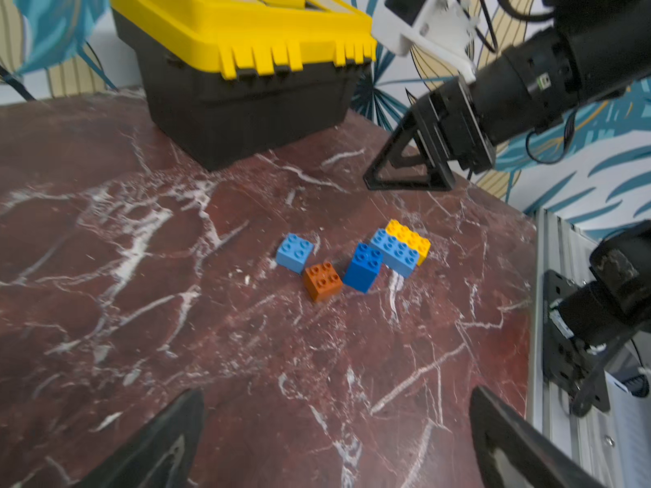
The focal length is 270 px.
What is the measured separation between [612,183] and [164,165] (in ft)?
2.561

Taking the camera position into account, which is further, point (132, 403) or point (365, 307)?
point (365, 307)

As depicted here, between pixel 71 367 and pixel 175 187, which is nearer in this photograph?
pixel 71 367

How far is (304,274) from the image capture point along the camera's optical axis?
30.4 cm

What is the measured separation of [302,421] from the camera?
0.226m

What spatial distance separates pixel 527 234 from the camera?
1.665ft

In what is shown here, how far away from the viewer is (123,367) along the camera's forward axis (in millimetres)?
219

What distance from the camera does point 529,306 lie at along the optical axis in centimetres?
38.3

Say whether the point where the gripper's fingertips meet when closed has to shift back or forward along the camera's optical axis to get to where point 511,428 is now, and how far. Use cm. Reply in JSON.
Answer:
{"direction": "back", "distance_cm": 2.4}

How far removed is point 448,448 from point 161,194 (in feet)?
1.299

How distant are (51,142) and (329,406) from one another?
1.419 feet

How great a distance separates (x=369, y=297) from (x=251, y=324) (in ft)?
0.447

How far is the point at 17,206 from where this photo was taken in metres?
0.282

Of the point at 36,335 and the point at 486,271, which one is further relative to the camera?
the point at 486,271

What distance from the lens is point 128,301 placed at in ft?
0.827

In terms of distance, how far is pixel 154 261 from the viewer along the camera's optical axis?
28.1 cm

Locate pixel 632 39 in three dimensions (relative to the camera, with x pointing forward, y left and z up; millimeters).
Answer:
(147, -173, 108)

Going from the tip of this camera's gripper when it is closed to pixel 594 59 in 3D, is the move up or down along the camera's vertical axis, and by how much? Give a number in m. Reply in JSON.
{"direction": "up", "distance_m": 0.154}

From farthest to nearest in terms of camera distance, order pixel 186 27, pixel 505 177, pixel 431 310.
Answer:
pixel 505 177, pixel 431 310, pixel 186 27

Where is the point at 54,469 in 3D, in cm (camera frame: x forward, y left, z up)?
(17.7, 16.8, -13.2)

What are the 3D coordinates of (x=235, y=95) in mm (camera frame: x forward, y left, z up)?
(317, 103, 160)

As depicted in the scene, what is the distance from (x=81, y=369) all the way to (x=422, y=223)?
430 mm

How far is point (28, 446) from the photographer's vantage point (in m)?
0.181

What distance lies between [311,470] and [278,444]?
0.099 feet

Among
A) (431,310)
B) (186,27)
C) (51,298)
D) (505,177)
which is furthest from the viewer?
(505,177)

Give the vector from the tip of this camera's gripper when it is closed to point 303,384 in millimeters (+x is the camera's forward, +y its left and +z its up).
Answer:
(149, 22, -66)

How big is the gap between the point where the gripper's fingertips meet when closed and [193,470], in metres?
0.165
